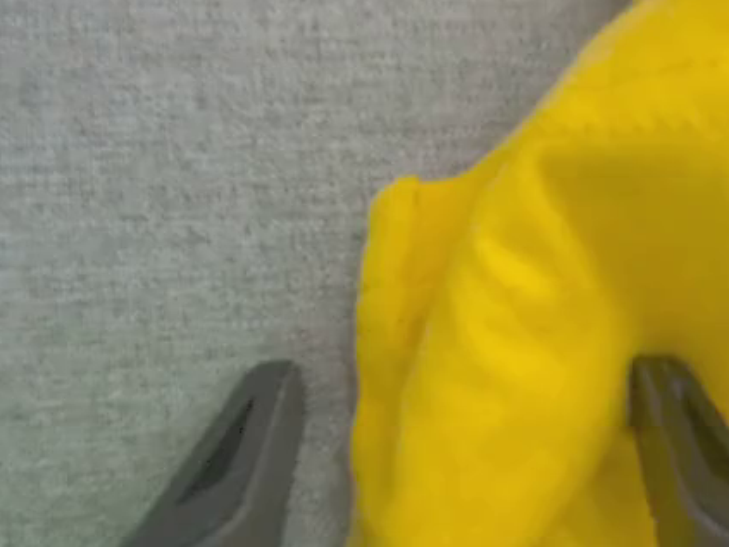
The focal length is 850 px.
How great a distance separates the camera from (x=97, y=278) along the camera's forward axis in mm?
105

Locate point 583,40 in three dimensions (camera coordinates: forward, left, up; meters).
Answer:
(0.123, -0.032, 0.034)

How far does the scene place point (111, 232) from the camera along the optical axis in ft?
0.352

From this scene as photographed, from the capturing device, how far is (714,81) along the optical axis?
0.285 feet

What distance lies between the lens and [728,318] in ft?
0.312

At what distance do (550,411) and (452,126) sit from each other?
0.139 ft

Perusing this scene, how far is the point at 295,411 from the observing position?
0.099 m

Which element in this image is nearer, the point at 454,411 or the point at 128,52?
the point at 454,411

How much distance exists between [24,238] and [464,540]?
63 mm

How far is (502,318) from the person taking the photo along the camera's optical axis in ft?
0.311

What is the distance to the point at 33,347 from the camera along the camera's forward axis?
0.102m

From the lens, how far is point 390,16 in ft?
0.397

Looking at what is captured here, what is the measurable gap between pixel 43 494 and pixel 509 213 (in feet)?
0.202

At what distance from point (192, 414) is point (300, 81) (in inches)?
1.82

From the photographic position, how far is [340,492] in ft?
0.335

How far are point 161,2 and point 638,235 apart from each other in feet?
0.229

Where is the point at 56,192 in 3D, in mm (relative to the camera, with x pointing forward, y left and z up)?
(108, 38, 10)

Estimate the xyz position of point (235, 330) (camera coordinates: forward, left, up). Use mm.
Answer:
(105, 16, -7)
